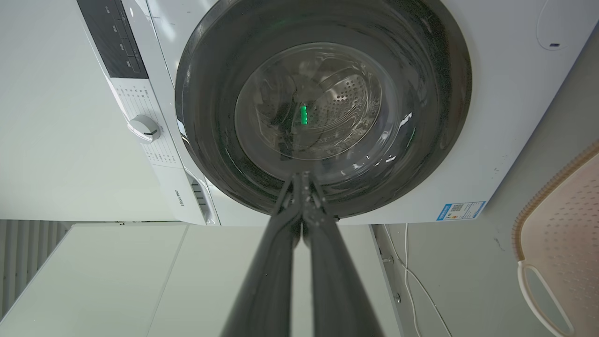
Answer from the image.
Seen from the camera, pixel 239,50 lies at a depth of 32.2 cm.
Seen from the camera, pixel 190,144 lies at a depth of 41.5 cm.
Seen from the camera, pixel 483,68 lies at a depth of 38.9 cm.
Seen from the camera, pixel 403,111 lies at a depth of 40.1 cm.
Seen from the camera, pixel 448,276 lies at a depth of 80.2 cm.
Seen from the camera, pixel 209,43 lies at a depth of 30.6 cm.
